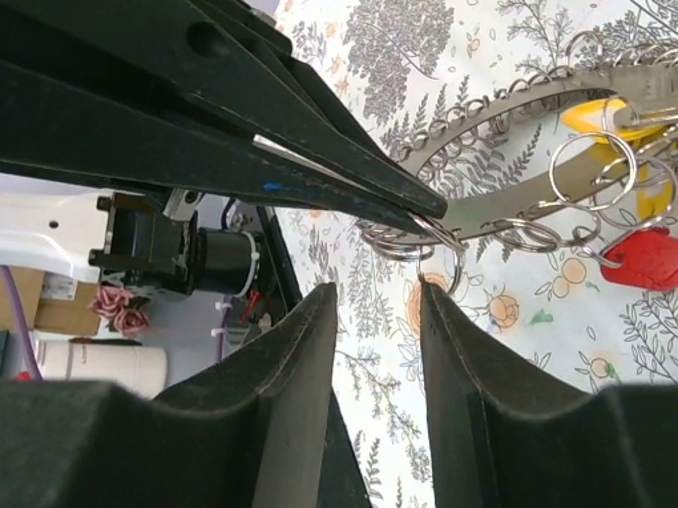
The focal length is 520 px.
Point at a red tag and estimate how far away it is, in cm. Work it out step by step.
Location: (657, 261)
Opposite edges: (648, 289), (660, 229)
Span in the image = sqrt((660 - 648)^2 + (289 - 229)^2) = 61 px
Physical span: about 2.2 cm
Distance = focal length * physical span / span in the image = 520 * 2.2 / 61 = 18.8 cm
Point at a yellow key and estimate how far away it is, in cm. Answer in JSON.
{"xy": [586, 116], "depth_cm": 18.1}
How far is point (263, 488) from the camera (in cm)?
6.3
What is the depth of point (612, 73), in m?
0.22
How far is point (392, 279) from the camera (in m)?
0.34
